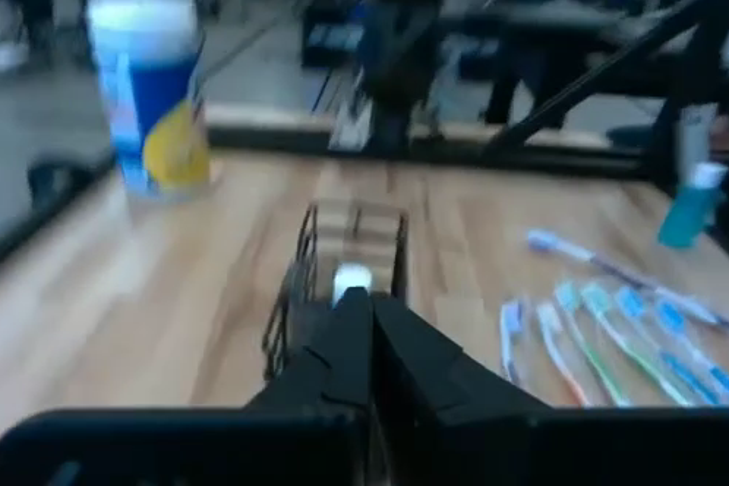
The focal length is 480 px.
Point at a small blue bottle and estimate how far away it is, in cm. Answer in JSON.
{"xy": [696, 201], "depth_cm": 48.5}
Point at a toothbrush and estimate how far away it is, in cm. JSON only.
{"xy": [543, 239], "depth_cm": 49.6}
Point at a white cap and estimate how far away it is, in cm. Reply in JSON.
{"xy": [709, 172], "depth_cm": 47.4}
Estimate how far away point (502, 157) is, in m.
0.655
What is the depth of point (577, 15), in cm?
92.2
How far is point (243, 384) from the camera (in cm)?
34.0
